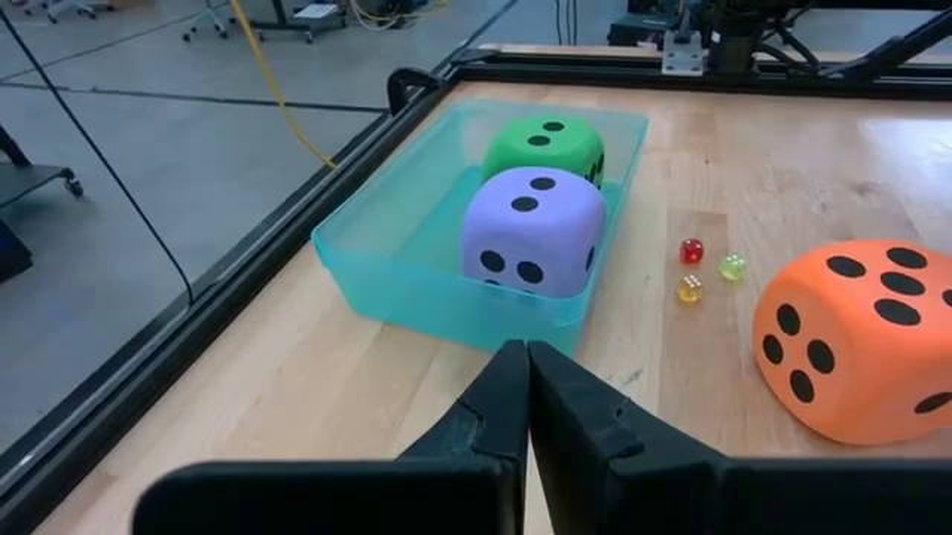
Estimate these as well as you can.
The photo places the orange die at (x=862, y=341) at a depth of 0.214 metres.
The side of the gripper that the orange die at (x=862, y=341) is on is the right.
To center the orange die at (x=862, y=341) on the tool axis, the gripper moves 0.161 metres right and 0.047 metres down.
